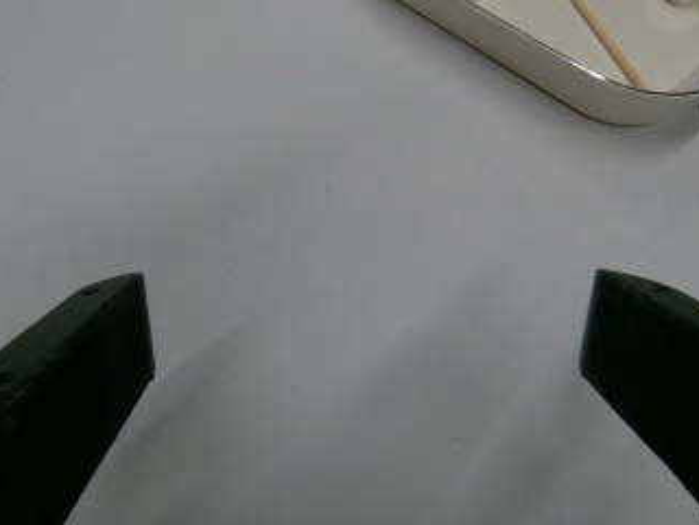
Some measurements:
Is it more than 10 centimetres from the camera to the tray near (608, 103)? (Y/N) Answer: Y.
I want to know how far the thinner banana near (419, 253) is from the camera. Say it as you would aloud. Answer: Not visible.
